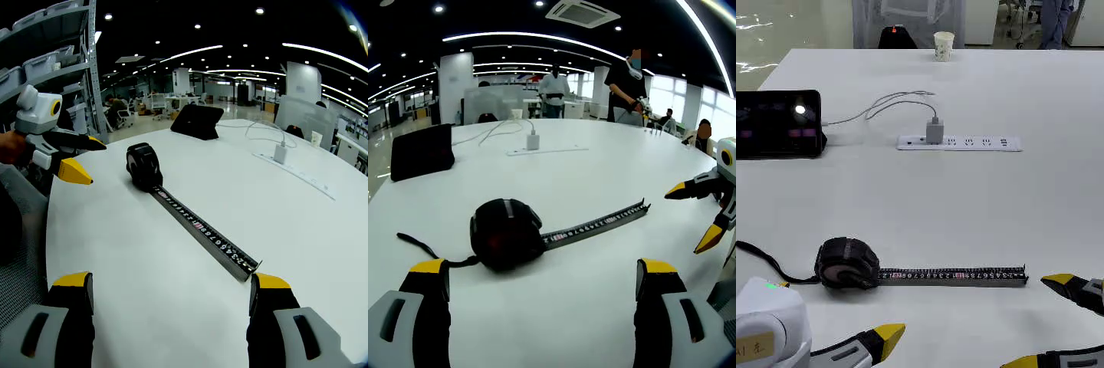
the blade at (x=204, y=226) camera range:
0.226 m.
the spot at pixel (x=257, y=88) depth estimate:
4.873 m.
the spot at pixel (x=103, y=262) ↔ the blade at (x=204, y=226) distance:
0.152 m.
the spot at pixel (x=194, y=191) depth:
0.312 m.
